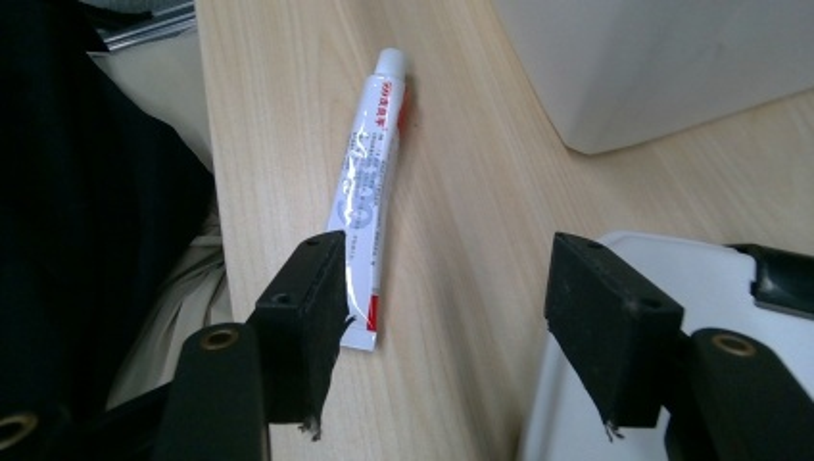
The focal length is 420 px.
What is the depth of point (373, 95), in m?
0.19
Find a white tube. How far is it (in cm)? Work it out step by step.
Pixel: (363, 189)
Edge pixels: (336, 194), (387, 200)
Size in pixels = √((387 - 336)² + (200 - 194)²) = 51 px
Real size ≈ 2.2 cm
Depth = focal length × real size / size in pixels = 420 × 2.2 / 51 = 18.1 cm
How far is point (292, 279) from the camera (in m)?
0.08
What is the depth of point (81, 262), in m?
0.24
